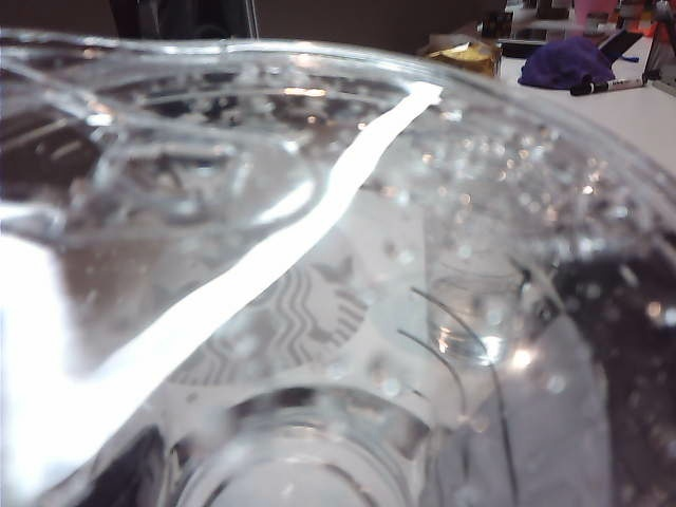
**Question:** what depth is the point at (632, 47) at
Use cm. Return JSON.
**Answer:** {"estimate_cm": 105.2}

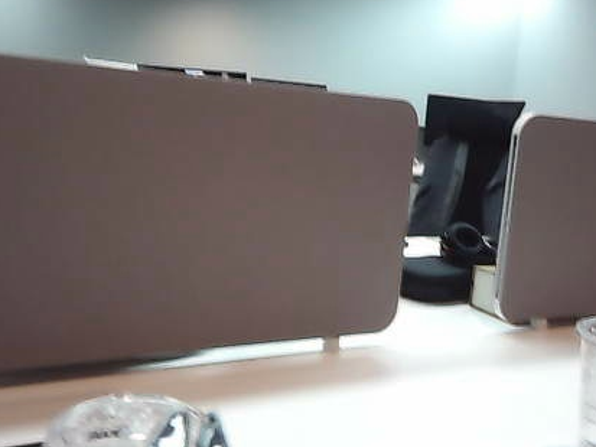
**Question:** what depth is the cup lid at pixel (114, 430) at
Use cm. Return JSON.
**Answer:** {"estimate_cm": 37.9}

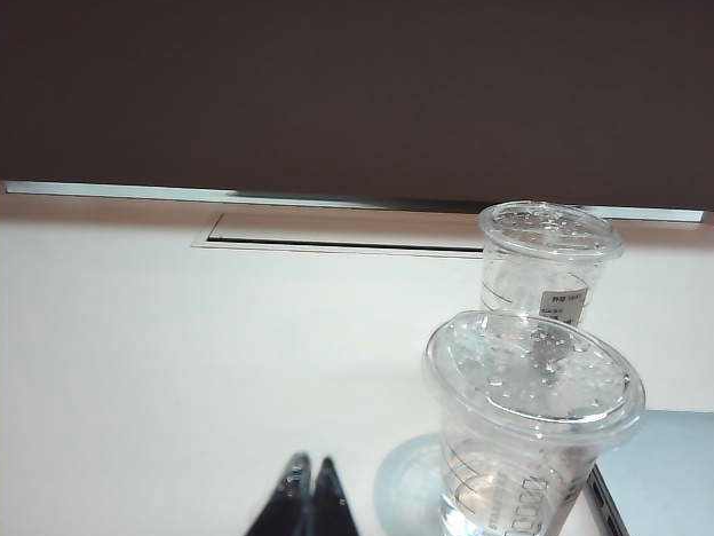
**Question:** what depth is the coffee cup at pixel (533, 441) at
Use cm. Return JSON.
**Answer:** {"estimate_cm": 20.0}

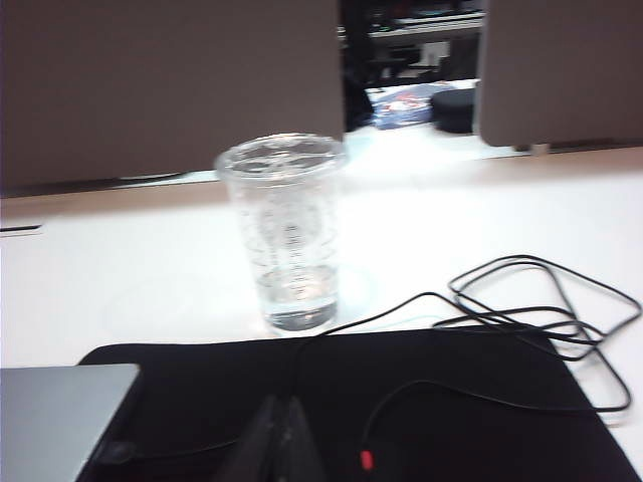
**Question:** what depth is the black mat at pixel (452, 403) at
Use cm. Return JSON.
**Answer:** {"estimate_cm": 28.8}

